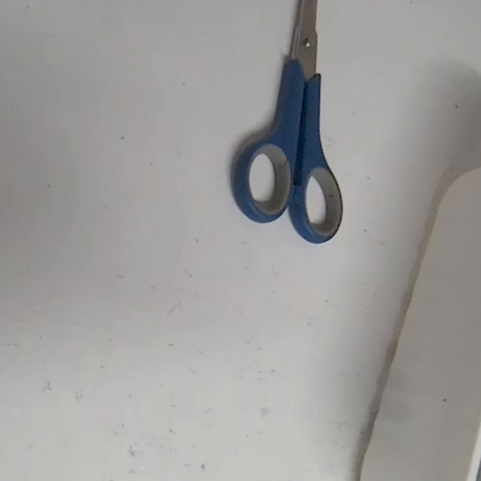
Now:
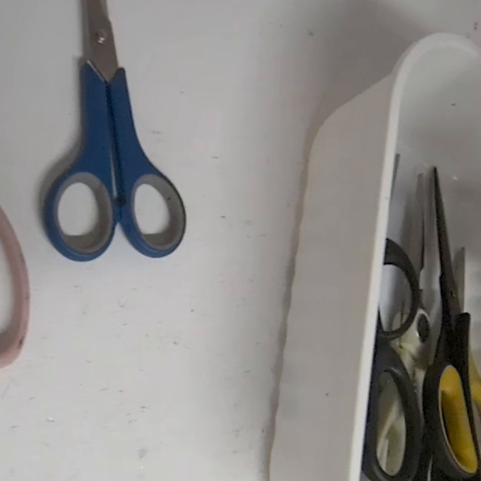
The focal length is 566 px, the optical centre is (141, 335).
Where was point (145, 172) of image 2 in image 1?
[319, 165]
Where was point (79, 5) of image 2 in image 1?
[293, 14]
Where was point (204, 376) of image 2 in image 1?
[325, 363]
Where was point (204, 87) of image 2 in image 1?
[370, 117]
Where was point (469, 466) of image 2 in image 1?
out of view
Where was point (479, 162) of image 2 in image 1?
out of view
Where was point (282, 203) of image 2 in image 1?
[410, 237]
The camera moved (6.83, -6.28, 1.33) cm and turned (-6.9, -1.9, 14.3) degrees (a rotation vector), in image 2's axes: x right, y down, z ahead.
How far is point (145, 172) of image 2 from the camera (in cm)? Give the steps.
In image 1: (319, 165)
Lens distortion: small, but non-square pixels can throw off triangulation
Estimated depth: about 24.7 cm
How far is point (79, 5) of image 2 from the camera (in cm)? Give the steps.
In image 1: (293, 14)
Lens distortion: small, but non-square pixels can throw off triangulation
Estimated depth: about 24.5 cm
